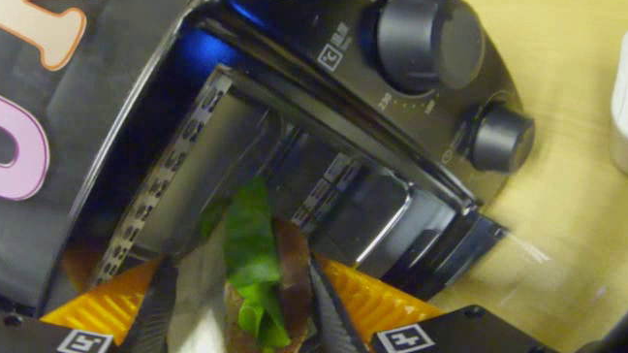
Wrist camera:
[request] Range to the surface at (421, 125)? No need to be exact.
[reply] roughly 0.10 m
[request] Depth difference? the surface at (82, 49) vs. the surface at (168, 127). No need to be exact.
[reply] roughly 0.33 m
[request] How far is it from the surface at (168, 127) over to the surface at (502, 224)? No need to be exact.
[reply] roughly 0.19 m
[request] Say the depth of the surface at (3, 49). No need to be exact.
[reply] roughly 0.32 m
[request] Is the surface at (502, 224) or the surface at (289, 95) the nearer one?
[reply] the surface at (289, 95)
[request] Guess how far the surface at (74, 52) is from the lens. No need to be exact.
[reply] roughly 0.40 m
[request] Quick check: how far is the surface at (74, 52) from the surface at (82, 49)? No need to be exact.
[reply] roughly 0.02 m
[request] what's the real distance the surface at (289, 95) to the surface at (3, 49)
No need to be exact.
[reply] roughly 0.63 m
